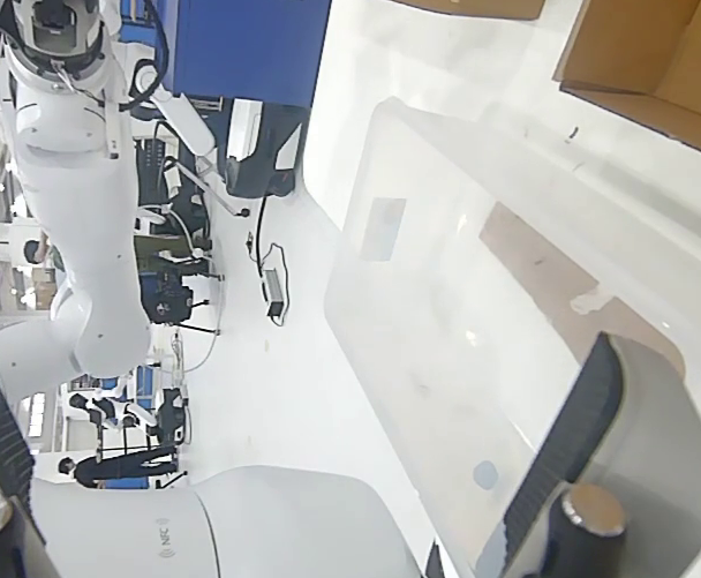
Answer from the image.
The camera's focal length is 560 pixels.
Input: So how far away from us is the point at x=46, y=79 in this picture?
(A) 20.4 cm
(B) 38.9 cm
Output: (B) 38.9 cm
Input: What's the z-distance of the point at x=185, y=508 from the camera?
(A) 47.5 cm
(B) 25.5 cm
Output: (A) 47.5 cm
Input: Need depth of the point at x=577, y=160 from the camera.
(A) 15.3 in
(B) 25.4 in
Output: (A) 15.3 in
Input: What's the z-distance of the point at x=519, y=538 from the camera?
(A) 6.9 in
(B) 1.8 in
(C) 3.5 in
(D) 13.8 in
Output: (C) 3.5 in
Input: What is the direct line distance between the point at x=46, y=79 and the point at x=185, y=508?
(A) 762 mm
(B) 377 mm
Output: (B) 377 mm
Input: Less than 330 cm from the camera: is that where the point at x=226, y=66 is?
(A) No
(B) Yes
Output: (B) Yes
